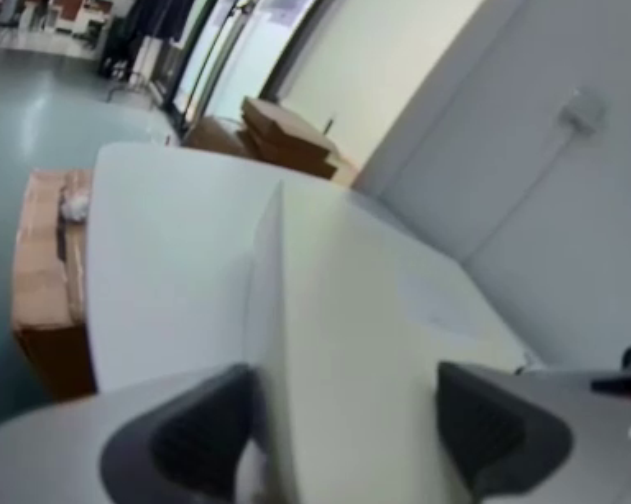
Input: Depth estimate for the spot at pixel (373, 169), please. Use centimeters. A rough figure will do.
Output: 63
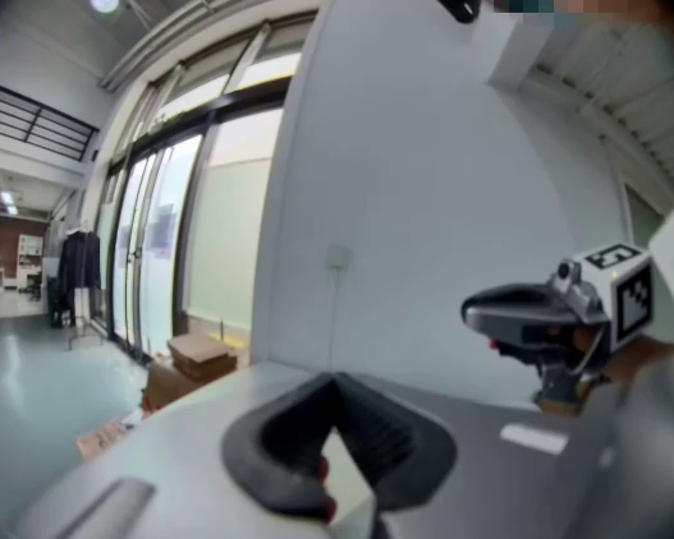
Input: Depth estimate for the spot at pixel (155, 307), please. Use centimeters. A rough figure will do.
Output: 136
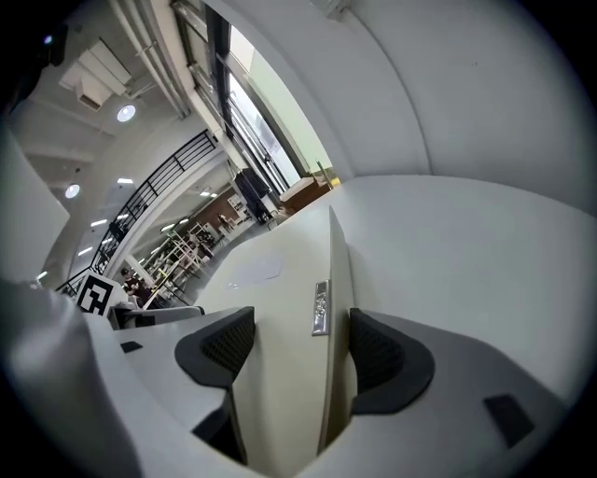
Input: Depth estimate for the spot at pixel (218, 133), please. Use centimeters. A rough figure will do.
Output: 280
